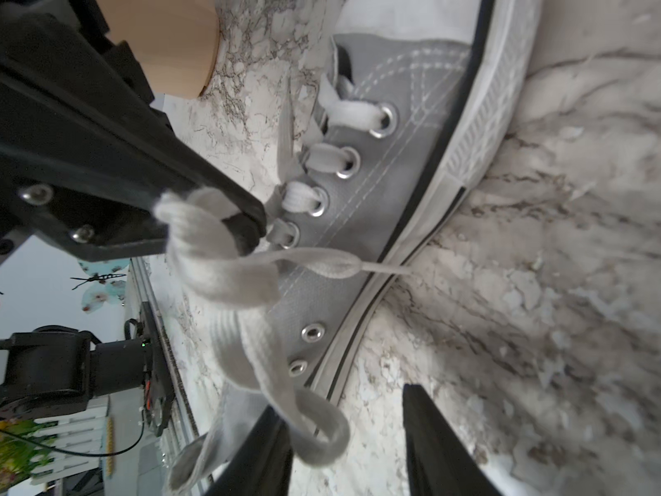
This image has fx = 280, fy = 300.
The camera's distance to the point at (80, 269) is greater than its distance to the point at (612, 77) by 52 cm.
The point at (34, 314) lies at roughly 57 cm from the camera.
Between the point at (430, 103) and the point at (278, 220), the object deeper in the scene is the point at (278, 220).
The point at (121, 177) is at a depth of 8 cm.
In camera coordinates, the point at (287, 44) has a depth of 21 cm.
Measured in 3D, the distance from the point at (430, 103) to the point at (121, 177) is 9 cm.
